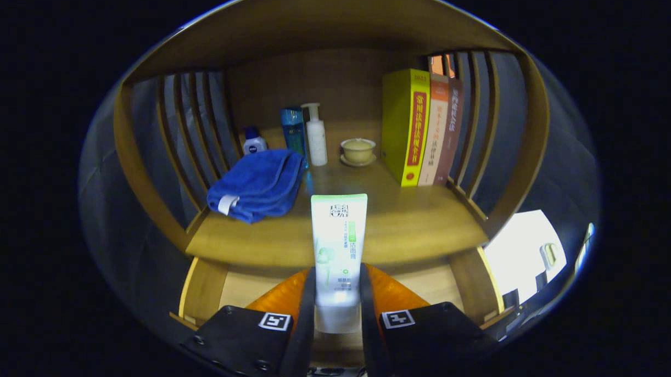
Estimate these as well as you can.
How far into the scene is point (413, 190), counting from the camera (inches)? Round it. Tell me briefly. Point (413, 190) is at a depth of 14 inches.
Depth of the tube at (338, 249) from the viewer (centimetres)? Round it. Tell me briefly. The range from the camera to the tube at (338, 249) is 12 centimetres.
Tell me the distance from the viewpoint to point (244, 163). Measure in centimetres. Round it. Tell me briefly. Measured from the camera, point (244, 163) is 36 centimetres away.
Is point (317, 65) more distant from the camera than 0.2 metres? Yes
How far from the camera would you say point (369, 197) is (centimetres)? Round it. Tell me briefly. In this image, the depth of point (369, 197) is roughly 35 centimetres.
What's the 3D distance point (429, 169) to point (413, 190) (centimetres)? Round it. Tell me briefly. The segment joining point (429, 169) and point (413, 190) has a length of 6 centimetres.
